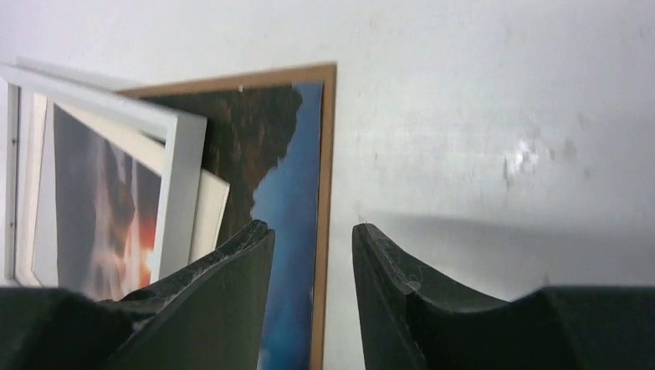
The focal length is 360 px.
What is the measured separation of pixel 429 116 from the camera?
181 mm

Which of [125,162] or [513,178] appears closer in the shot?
[513,178]

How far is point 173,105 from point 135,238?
0.446 ft

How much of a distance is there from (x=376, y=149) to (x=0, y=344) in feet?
0.593

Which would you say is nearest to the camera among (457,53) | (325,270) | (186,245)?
(457,53)

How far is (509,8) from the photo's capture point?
15.9 centimetres

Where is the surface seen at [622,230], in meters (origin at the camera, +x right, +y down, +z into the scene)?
(0.115, 0.018, 0.142)

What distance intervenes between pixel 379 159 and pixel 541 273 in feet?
0.301

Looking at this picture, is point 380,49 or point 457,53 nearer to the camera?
point 457,53

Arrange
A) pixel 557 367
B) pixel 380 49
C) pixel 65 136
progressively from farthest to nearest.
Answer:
pixel 65 136, pixel 380 49, pixel 557 367

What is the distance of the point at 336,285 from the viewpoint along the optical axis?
21.7 centimetres

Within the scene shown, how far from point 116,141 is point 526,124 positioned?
1.155ft

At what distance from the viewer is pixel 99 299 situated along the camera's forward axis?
389mm

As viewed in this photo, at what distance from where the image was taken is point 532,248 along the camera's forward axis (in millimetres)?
159

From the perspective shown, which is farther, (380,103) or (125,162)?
(125,162)

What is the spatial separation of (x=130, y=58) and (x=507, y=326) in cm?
37.8

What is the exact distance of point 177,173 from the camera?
0.267 metres

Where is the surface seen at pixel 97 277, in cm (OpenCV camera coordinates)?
(-25.2, 10.2, 38.8)

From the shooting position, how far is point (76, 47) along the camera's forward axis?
1.277 ft

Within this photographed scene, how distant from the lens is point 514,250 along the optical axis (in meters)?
0.163

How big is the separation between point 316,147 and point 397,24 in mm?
81

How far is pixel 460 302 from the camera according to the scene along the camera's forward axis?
0.068m

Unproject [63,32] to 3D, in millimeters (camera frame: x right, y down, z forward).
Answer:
(-304, -175, 405)
